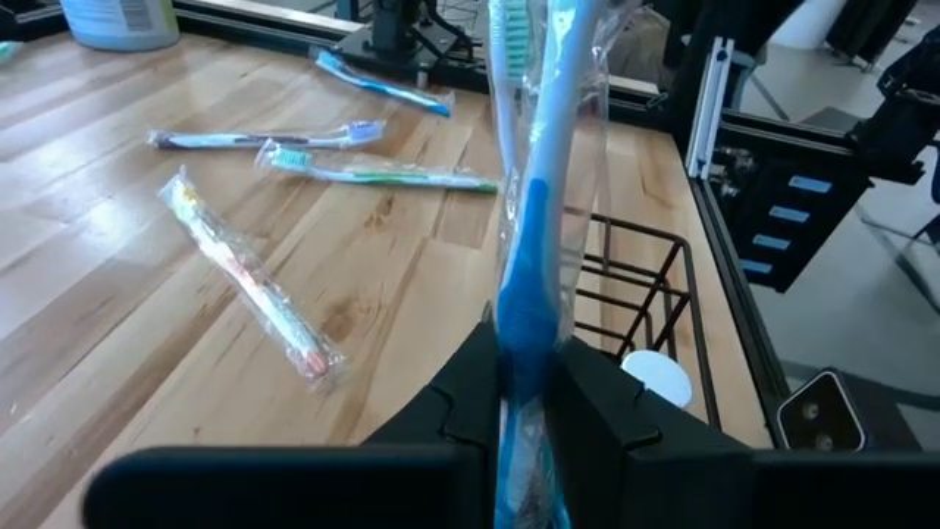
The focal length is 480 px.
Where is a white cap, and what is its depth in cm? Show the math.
Location: (651, 366)
Edges: (629, 354), (691, 393)
Apparent size = √((691 - 629)² + (393 - 354)²) = 73 px
Physical size ≈ 2.3 cm
Distance from the camera = focal length × physical size / apparent size = 480 × 2.3 / 73 = 15.1 cm
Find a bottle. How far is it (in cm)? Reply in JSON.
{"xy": [112, 24], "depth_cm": 51.6}
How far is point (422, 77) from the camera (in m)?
0.58
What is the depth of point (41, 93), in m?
0.44
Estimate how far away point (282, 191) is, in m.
0.38
